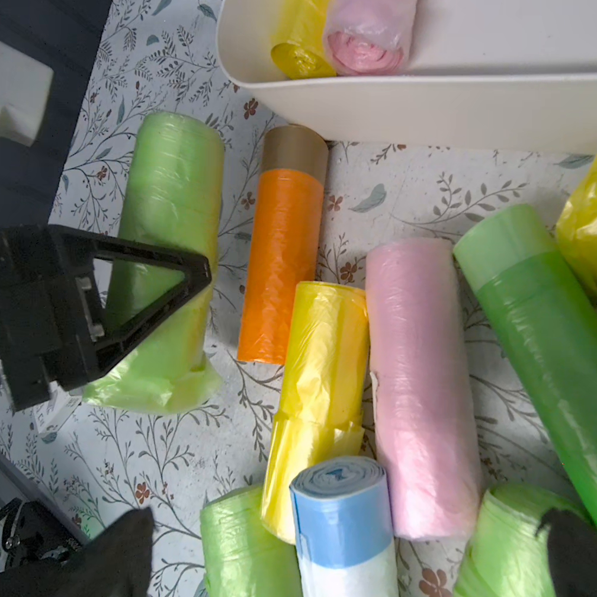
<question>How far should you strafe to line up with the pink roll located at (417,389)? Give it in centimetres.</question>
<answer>2.9 centimetres to the right</answer>
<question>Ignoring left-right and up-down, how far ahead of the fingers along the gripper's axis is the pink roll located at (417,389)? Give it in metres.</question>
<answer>Approx. 0.089 metres</answer>
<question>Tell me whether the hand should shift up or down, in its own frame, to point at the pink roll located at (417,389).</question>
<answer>Down</answer>
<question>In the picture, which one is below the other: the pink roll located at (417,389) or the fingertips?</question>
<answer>The fingertips</answer>
